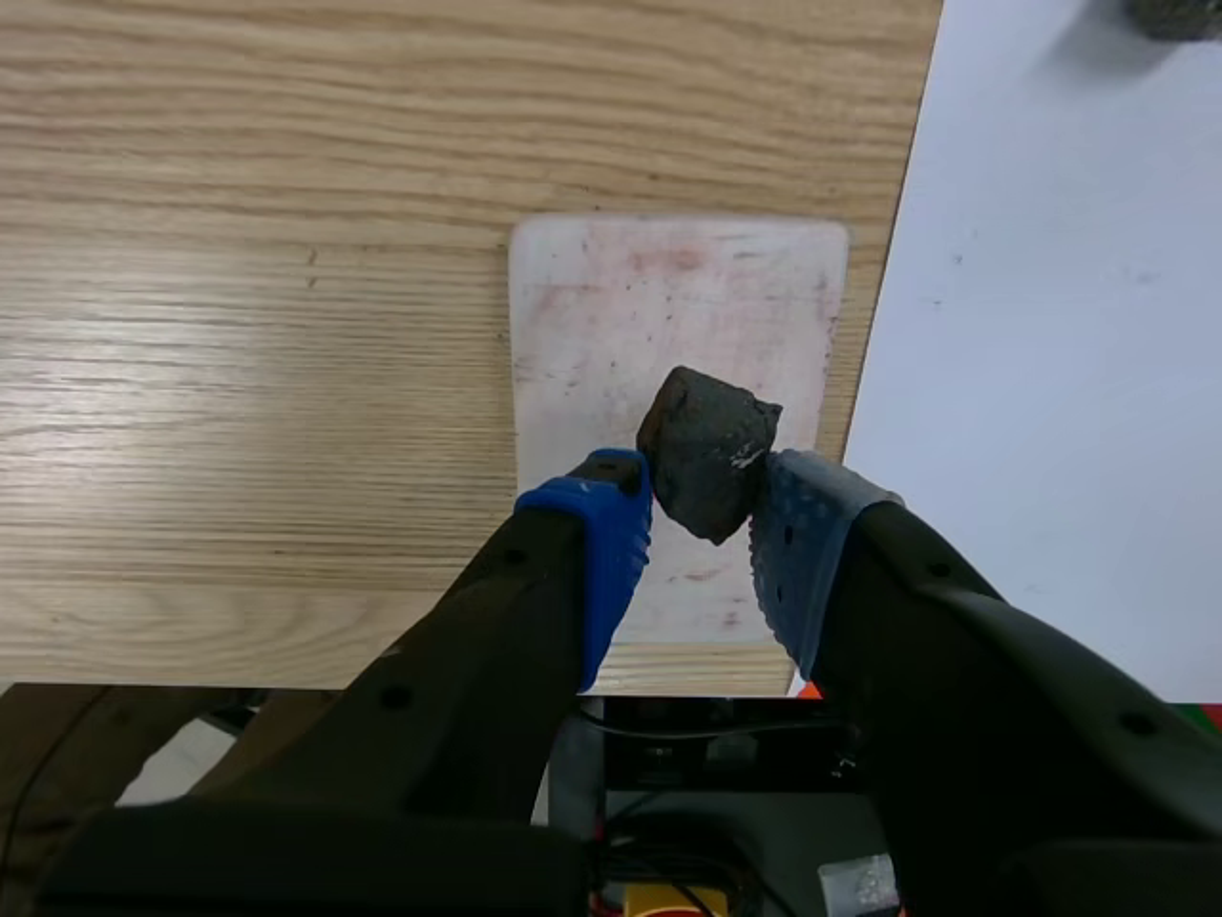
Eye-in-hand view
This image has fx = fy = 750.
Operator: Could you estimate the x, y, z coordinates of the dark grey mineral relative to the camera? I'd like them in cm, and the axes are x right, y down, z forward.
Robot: (1.6, -0.4, 13.2)
